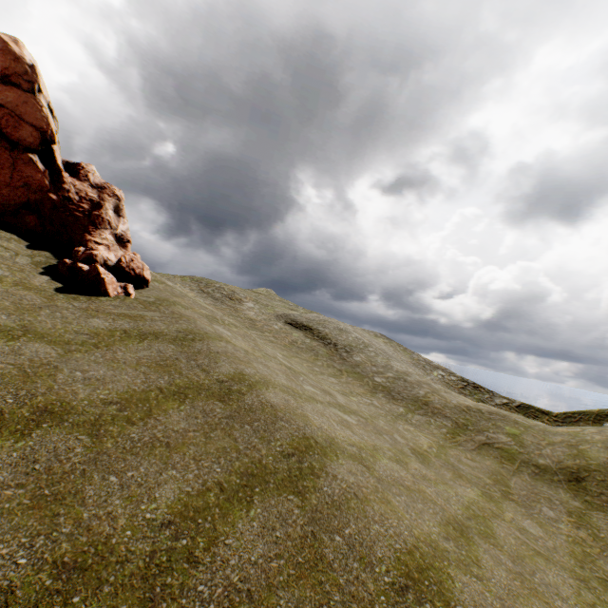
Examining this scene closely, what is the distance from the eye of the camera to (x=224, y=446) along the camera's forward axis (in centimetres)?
697

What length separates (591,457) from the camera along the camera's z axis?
675 inches

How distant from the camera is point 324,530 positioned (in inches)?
230

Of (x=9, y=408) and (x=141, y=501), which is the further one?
(x=9, y=408)

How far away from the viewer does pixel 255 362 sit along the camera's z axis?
39.6 ft

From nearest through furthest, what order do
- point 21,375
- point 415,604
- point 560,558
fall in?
point 415,604
point 21,375
point 560,558

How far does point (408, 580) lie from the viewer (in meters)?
5.52

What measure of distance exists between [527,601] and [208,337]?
37.6ft

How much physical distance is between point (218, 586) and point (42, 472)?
3453 millimetres

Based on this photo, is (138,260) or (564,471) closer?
(138,260)

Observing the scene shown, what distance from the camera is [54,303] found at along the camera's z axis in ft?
32.4

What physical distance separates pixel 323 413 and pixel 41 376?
328 inches

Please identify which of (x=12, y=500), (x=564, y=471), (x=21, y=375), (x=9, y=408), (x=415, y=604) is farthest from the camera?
(x=564, y=471)

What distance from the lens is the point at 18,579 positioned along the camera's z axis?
3879 millimetres

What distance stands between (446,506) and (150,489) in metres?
8.99

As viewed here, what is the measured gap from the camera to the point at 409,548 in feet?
20.3

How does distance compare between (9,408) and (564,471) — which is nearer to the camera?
(9,408)

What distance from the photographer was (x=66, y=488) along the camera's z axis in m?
5.02

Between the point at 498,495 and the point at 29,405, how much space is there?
57.0ft

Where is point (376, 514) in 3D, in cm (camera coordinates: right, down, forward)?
(158, 458, 662)

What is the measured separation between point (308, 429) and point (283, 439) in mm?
1155

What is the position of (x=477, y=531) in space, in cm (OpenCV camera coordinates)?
(531, 697, 931)

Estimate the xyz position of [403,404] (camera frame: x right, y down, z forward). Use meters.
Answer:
(7.29, 7.36, 22.33)
